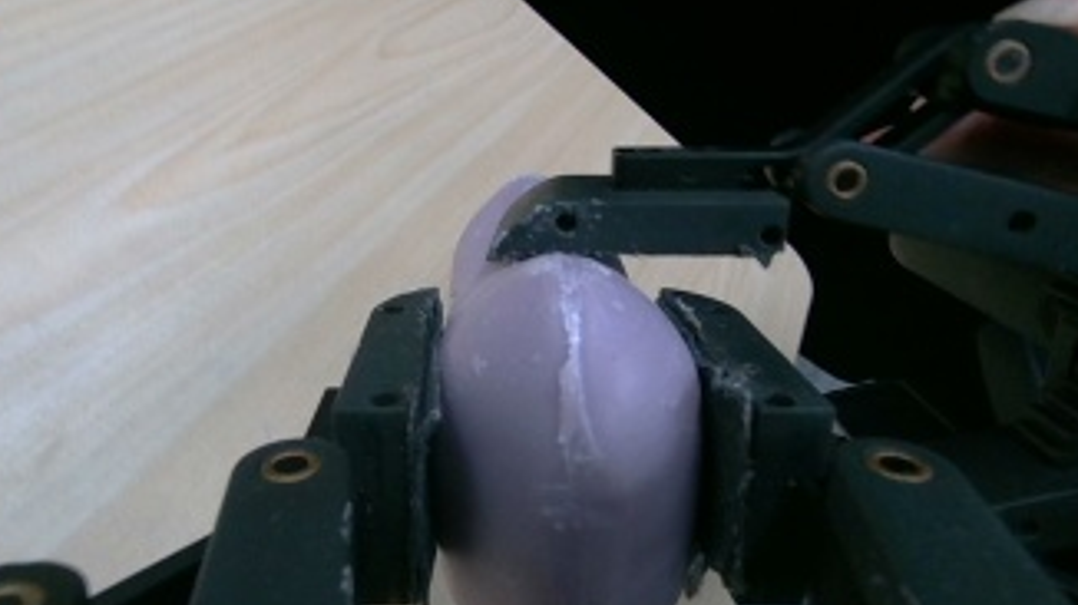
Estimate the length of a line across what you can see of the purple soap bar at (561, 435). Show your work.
Actual size ≈ 2.8 cm
Edge pixels: (443, 428), (697, 444)
Apparent size = √((697 - 443)² + (444 - 428)²) = 255 px
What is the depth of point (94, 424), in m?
0.192
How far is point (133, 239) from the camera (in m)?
0.224
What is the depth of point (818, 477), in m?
0.073
